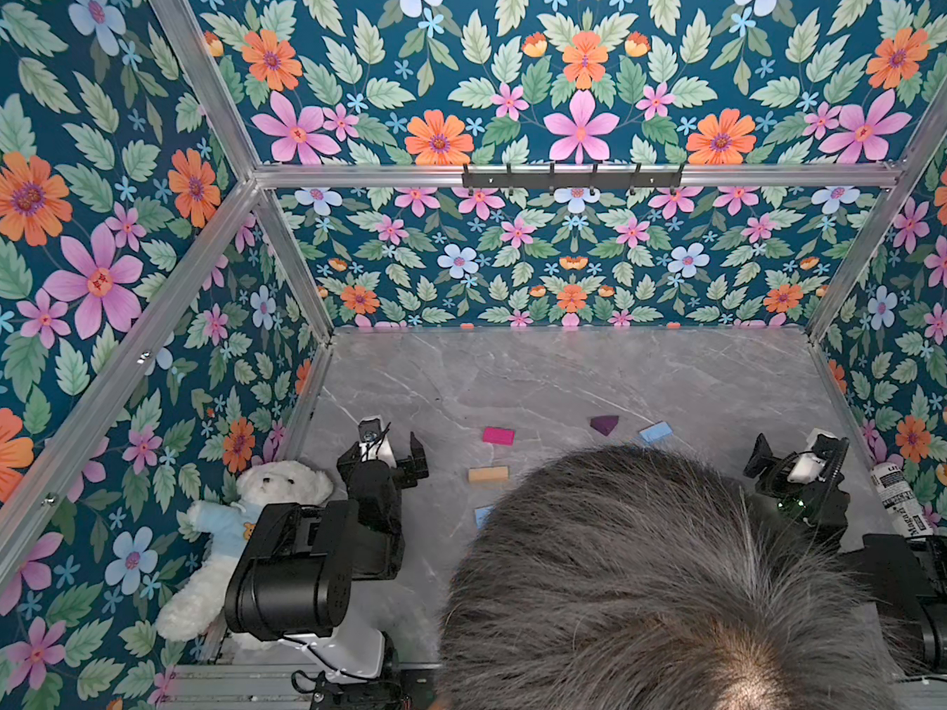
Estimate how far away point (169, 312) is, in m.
0.731
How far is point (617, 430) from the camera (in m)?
1.050
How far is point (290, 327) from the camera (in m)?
1.129
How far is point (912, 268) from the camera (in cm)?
94.6
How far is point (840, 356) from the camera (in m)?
1.186
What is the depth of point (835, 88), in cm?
84.5
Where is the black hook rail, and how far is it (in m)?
(551, 179), 0.925 m
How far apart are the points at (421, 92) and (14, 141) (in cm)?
51.8
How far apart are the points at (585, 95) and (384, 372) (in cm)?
68.8
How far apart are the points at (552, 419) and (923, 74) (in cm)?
86.4
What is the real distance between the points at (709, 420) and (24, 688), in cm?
107.4
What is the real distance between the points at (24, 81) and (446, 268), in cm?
67.4
